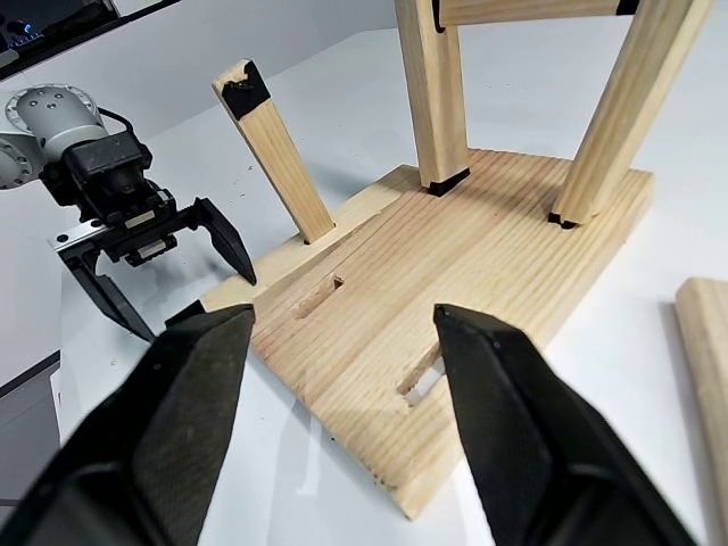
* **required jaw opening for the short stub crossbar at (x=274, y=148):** 1.0in.
